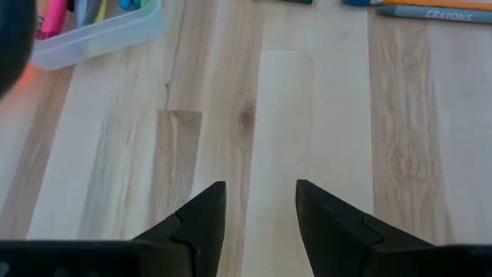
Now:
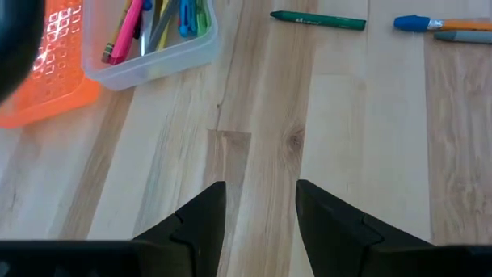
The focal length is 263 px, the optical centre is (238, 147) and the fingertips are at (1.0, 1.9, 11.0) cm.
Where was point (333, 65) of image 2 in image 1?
[282, 39]
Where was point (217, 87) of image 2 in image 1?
[165, 64]
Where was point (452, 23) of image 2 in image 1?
out of view
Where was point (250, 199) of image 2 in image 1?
[202, 180]
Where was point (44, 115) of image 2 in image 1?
out of view
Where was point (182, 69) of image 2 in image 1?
[125, 46]
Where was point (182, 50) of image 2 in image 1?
[125, 23]
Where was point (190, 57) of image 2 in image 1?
[133, 31]
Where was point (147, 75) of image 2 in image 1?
[86, 52]
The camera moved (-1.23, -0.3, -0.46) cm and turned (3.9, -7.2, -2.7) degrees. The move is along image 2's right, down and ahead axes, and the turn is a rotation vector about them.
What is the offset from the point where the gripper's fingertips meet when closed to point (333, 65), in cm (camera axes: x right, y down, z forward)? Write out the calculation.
Match in image 1: (282, 39)
Lens distortion: small
Without the rotation = (282, 39) rotated by (-3.9, 7.2, 2.7) degrees = (320, 59)
Parallax in x = 320 - 333 = -13 px
Pixels from centre = 320 - 238 = 82 px
Depth = (focal length * move right - pixels from centre * move ahead) / parallax = (263 * (-1.23) - 82 * (-0.46)) / (-13) = (-323.49 - (-37.72)) / (-13) = -285.77 / (-13) = 22.0 cm
Right of the camera ~ 8.0 cm
Down from the camera ~ -7.0 cm
From the fingertips = (right, down, depth) - fingertips = (8.0, -7.0, 22.0) - (1.0, 1.9, 11.0) = (7.0, -8.9, 11.0) cm
Would closing now pinch that exact spot? no
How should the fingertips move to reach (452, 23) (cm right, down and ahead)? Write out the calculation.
Match in image 1: out of view, so can't triangulate
Estimated depth ~ 20.7 cm
Right of the camera ~ 17.1 cm
Down from the camera ~ -9.9 cm
From the fingertips = (right, down, depth) - fingertips = (17.1, -9.9, 20.7) - (1.0, 1.9, 11.0) = (16.1, -11.8, 9.7) cm
Would closing now pinch that exact spot? no
